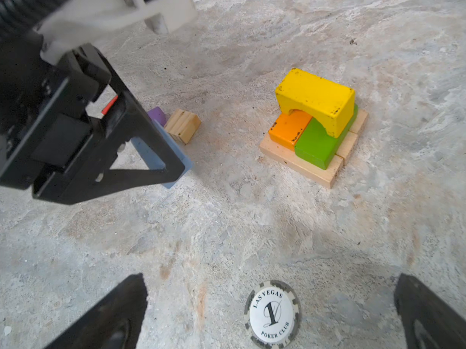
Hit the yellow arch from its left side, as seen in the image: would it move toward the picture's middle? no
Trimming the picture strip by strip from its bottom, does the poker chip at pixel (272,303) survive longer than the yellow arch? no
